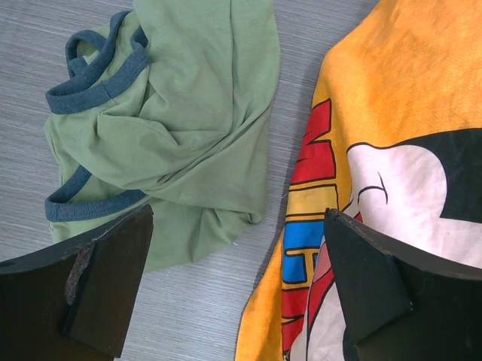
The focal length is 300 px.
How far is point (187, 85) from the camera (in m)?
0.262
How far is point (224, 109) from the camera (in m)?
0.278
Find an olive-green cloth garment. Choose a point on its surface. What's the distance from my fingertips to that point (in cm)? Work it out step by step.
Where the fingertips would meet: pixel (236, 215), depth ≈ 14.9 cm
Olive-green cloth garment: pixel (158, 120), depth ≈ 26.1 cm
Ahead = object depth − fingertip depth = 26.1 − 14.9 = 11.2 cm
Right of the fingertips ≈ -7.1 cm
Down from the fingertips ≈ -7.1 cm
Straight-line distance = √(ahead² + right² + down²) = √(11.2² + (-7.1)² + (-7.1)²) = 15.0 cm
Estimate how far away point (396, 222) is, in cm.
17.6
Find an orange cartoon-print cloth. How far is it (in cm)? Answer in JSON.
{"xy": [392, 144], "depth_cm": 20.8}
